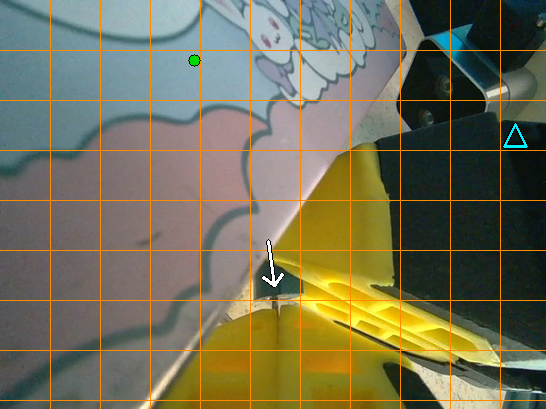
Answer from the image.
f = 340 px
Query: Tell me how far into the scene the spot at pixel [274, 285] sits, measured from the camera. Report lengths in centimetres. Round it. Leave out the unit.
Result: 9
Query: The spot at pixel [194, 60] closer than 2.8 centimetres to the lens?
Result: no
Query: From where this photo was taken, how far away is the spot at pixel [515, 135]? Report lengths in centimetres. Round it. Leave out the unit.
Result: 9
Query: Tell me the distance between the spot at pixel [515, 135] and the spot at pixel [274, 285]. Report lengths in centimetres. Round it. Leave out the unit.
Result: 8
